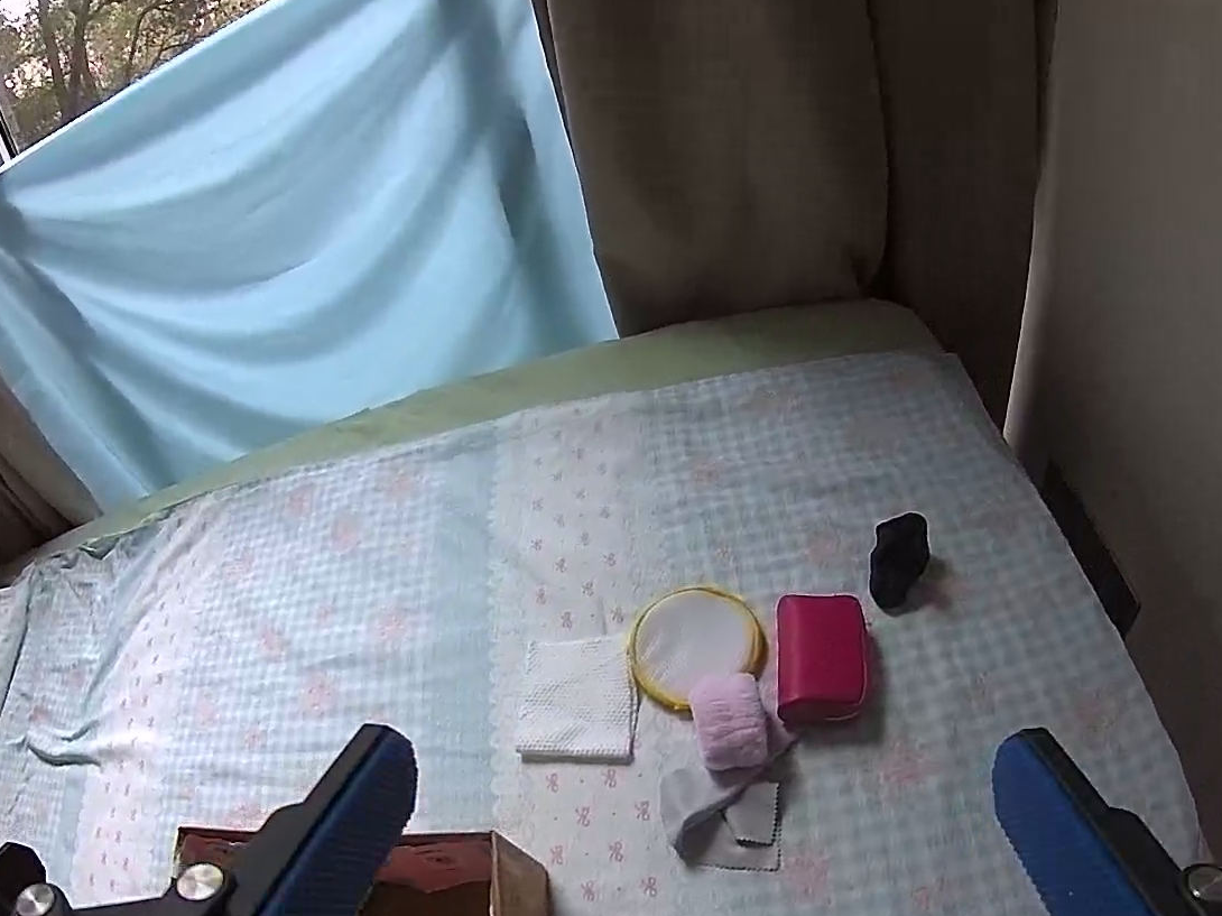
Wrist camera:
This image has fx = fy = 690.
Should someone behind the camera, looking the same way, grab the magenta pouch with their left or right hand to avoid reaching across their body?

Right.

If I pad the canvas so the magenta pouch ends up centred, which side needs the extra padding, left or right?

Right.

